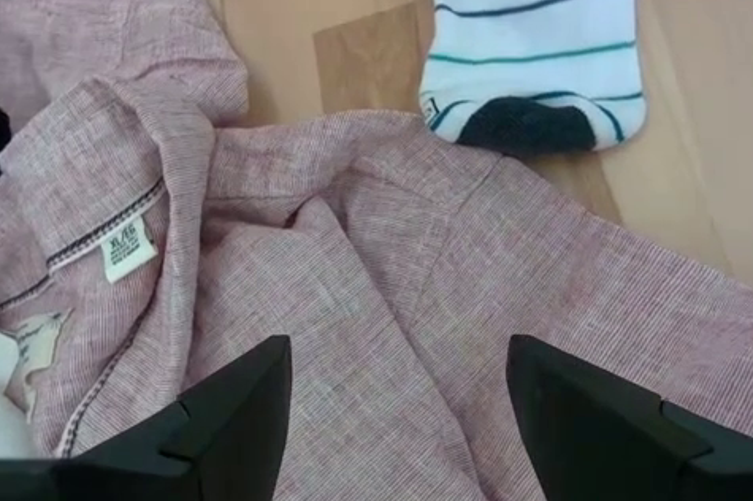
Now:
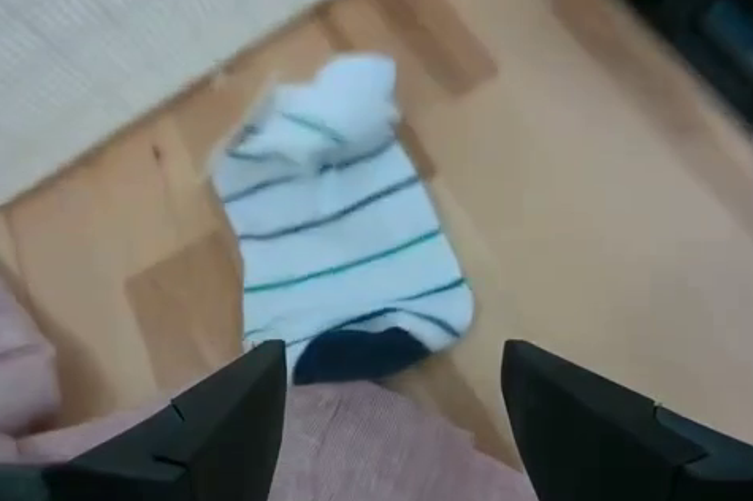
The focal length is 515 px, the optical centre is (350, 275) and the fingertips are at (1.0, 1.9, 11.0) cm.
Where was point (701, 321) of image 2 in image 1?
out of view
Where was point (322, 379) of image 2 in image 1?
[485, 141]
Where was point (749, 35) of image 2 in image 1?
out of view
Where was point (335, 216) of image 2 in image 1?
[536, 4]
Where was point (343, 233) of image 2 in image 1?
[538, 25]
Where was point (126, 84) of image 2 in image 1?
out of view
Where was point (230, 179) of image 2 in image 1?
out of view
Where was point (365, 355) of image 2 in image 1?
[531, 126]
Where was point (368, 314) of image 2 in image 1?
[545, 93]
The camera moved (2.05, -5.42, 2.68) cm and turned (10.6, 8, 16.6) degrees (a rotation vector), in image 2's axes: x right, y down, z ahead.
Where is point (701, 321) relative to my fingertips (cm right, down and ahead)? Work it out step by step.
Match in image 1: out of view, so can't triangulate
Depth ~ 16.1 cm
Right of the camera = (x - centre x) * depth / focal length = (701 - 350) * 16.1 / 515 = 11.0 cm
Down from the camera = (y - centre y) * depth / focal length = (321 - 275) * 16.1 / 515 = 1.4 cm
Offset = (right, down, depth) - fingertips = (11.0, 1.4, 16.1) - (1.0, 1.9, 11.0) = (10.0, -0.5, 5.1) cm
Between the fingers? no
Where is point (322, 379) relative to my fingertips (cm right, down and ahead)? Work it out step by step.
Match in image 1: (485, 141)
Lens distortion: small
Without the rotation = (485, 141) rotated by (-10.6, -8, -16.6) degrees = (380, 219)
Parallax in y = 219 - 379 = -160 px
Pixels from centre = 219 - 275 = -56 px
Depth = (focal length * move down - pixels from centre * move ahead) / parallax = (515 * (-5.42) - (-56) * 2.68) / (-160) = (-2791.3 - (-150.08)) / (-160) = -2641.22 / (-160) = 16.5 cm
Right of the camera = (x - centre x) * depth / focal length = (322 - 350) * 16.5 / 515 = -0.9 cm
Down from the camera = (y - centre y) * depth / focal length = (379 - 275) * 16.5 / 515 = 3.3 cm
Offset = (right, down, depth) - fingertips = (-0.9, 3.3, 16.5) - (1.0, 1.9, 11.0) = (-1.9, 1.4, 5.5) cm
Between the fingers? no
